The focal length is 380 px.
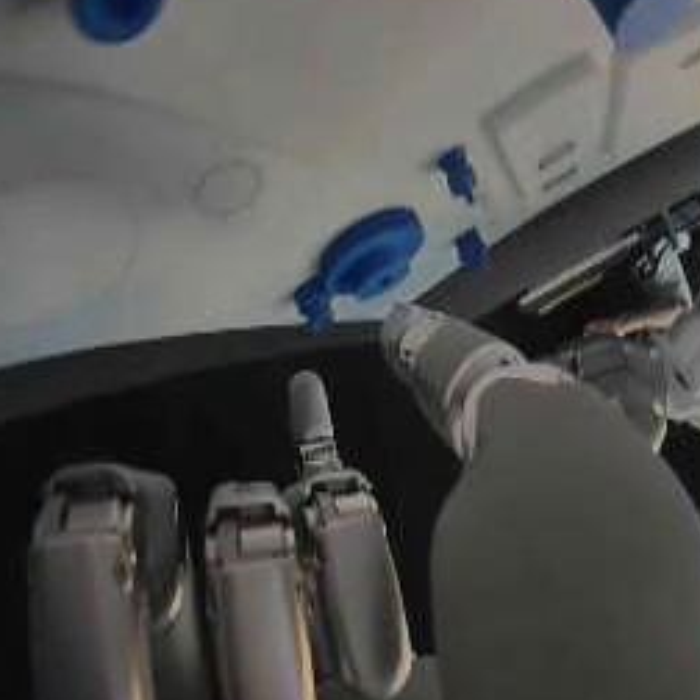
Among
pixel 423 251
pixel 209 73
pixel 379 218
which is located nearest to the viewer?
pixel 209 73

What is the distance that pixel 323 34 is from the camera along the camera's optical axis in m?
0.078

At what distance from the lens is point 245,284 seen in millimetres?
190

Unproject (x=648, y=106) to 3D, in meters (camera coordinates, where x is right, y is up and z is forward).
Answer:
(0.159, 0.122, 0.157)

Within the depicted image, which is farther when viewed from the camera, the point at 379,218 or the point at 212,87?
the point at 379,218

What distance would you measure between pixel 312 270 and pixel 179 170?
0.112 m

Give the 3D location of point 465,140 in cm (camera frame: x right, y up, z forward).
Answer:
(4.9, 7.9, 16.0)

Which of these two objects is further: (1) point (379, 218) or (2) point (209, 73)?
(1) point (379, 218)

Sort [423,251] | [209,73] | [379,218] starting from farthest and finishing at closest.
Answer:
[423,251], [379,218], [209,73]

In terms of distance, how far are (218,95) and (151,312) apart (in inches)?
4.17

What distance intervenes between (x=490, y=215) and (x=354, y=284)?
0.116m

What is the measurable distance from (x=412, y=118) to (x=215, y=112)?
0.262ft

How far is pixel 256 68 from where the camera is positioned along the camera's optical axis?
0.077 metres

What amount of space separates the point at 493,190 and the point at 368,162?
0.105m

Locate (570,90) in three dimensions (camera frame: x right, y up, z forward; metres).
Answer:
(0.087, 0.094, 0.131)

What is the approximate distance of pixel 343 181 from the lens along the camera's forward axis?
0.154 metres

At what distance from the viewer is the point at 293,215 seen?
15.9 centimetres

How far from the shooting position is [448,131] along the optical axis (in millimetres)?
150

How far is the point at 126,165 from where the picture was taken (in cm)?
9.3

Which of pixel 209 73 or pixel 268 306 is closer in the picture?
pixel 209 73

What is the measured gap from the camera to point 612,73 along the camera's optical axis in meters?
0.133

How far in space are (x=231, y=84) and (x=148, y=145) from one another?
0.032m

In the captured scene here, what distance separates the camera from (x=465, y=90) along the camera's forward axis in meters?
0.129
